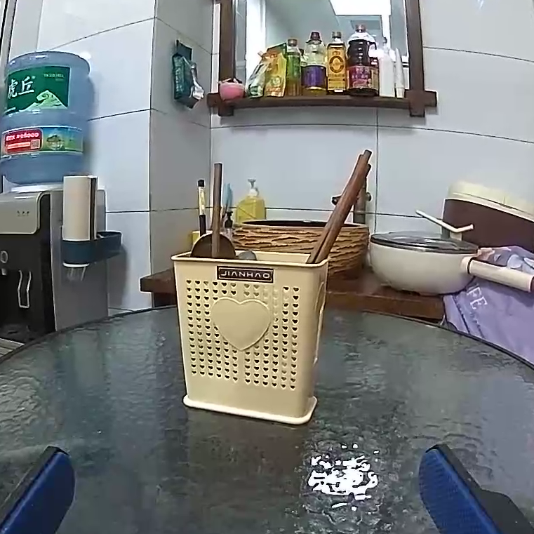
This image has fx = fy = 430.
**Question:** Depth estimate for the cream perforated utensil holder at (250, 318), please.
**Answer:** 39.4 cm

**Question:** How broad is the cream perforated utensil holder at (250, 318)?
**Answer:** 13.4 cm

